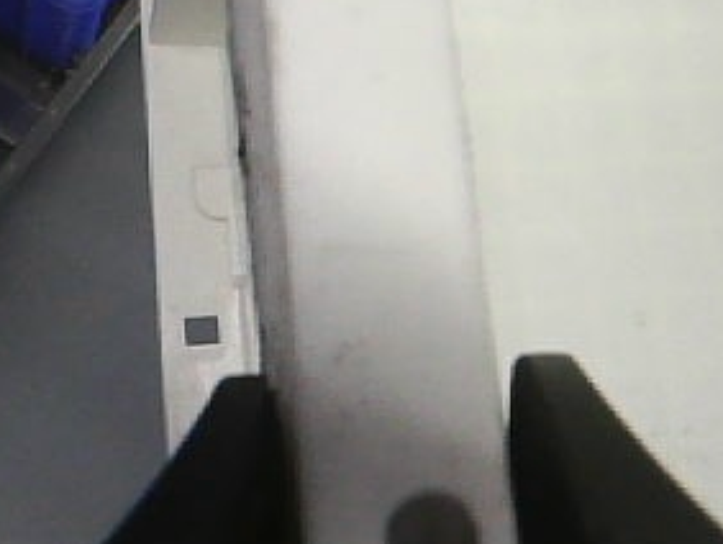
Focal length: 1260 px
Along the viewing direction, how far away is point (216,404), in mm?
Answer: 105 millimetres
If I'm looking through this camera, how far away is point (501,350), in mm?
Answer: 326 millimetres
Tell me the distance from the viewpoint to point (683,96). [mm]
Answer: 334 millimetres
